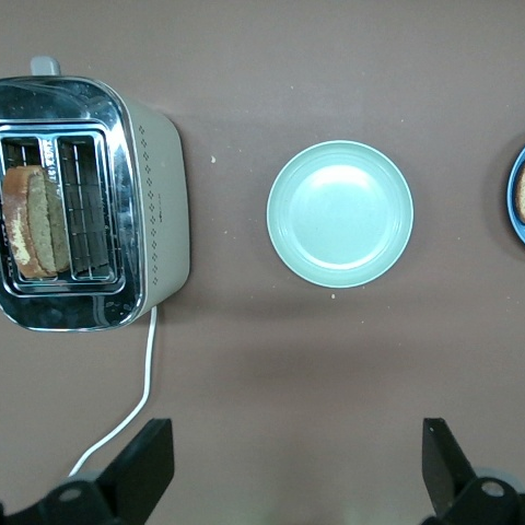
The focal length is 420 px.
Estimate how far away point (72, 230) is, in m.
0.422
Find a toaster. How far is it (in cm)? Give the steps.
Location: (109, 152)
Edges: (73, 77), (88, 329)
Apparent size = √((88 − 73)² + (329 − 77)²) = 252 px
Real size ≈ 24.2 cm
Depth = focal length × real size / apparent size = 420 × 24.2 / 252 = 40.3 cm
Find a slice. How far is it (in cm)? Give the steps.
Location: (32, 205)
Edges: (26, 167), (42, 277)
Apparent size = √((42 − 26)² + (277 − 167)²) = 111 px
Real size ≈ 10.0 cm
Depth = focal length × real size / apparent size = 420 × 10.0 / 111 = 37.8 cm
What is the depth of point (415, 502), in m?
0.677
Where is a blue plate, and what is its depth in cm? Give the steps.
Location: (340, 201)
Edges: (340, 141), (340, 287)
Apparent size = 287 − 141 = 146 px
Real size ≈ 19.7 cm
Depth = focal length × real size / apparent size = 420 × 19.7 / 146 = 56.7 cm
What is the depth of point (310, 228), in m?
0.589
